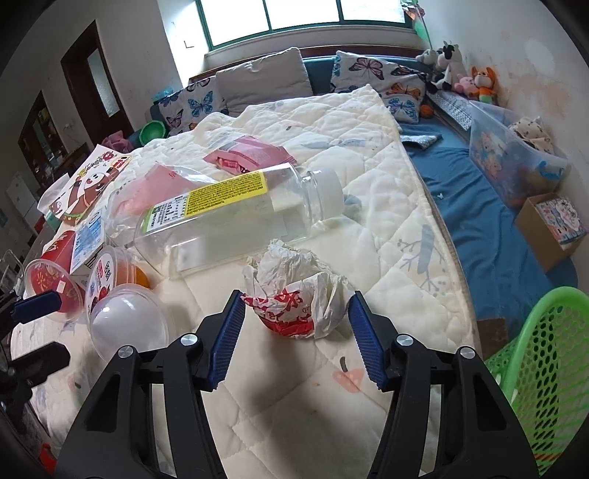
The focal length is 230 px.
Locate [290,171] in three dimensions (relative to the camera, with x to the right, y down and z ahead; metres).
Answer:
(-0.004, -0.048, 0.159)

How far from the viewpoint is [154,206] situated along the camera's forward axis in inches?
6.31

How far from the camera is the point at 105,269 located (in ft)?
0.484

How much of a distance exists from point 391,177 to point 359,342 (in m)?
0.180

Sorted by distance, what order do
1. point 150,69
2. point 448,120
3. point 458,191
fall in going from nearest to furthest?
point 458,191, point 448,120, point 150,69

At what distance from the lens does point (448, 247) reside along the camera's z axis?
0.154m

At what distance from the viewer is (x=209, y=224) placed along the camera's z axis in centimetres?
15.0

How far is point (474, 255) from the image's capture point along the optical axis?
45.5 cm

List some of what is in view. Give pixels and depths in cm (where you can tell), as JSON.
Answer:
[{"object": "green basket", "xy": [544, 353]}, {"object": "crumpled red-and-white wrapper", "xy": [294, 301], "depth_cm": 10.6}, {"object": "clear plastic bottle", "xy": [235, 217]}, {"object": "quilted bed", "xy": [368, 184], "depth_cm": 21.5}]

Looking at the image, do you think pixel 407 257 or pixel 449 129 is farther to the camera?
pixel 449 129

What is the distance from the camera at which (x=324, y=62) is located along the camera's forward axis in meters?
1.129

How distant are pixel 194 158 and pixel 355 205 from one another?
28.6 centimetres

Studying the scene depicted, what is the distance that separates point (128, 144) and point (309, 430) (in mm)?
1947

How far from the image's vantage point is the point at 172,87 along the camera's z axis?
1409 mm

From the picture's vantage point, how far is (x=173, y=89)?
1.426 m

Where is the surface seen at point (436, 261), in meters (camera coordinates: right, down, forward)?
(0.103, 0.017, 0.144)

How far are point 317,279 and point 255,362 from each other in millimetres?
69

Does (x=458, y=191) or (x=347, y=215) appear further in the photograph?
(x=458, y=191)
